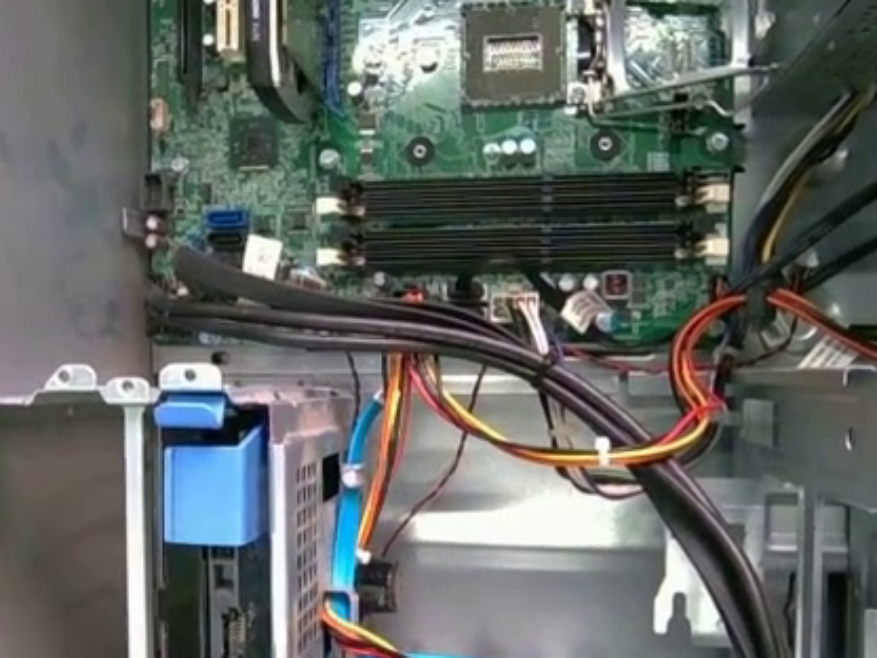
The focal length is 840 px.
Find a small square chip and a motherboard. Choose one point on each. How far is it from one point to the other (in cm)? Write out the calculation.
Small square chip: at (511, 43), depth ≈ 33.8 cm
Motherboard: at (464, 102), depth ≈ 34.2 cm
Difference across the image ≈ 2.9 cm
Depth difference = 34.2 - 33.8 = 0.4 cm
Straight-line distance = √(difference across the image² + depth difference²) = √(2.9² + 0.4²) = 2.9 cm
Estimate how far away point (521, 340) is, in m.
0.291
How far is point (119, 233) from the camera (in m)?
0.346
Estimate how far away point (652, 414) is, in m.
0.349
